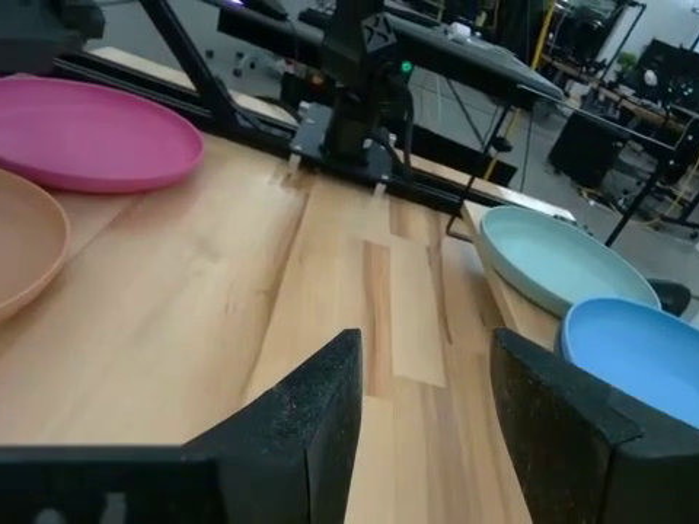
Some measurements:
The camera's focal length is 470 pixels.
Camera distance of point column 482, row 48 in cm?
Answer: 100 centimetres
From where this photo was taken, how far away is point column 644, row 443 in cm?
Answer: 5 centimetres
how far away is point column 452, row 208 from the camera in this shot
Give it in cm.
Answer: 60 centimetres
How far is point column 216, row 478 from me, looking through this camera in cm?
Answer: 4 centimetres
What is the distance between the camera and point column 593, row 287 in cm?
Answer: 45 centimetres
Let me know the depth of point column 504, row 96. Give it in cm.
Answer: 94 centimetres
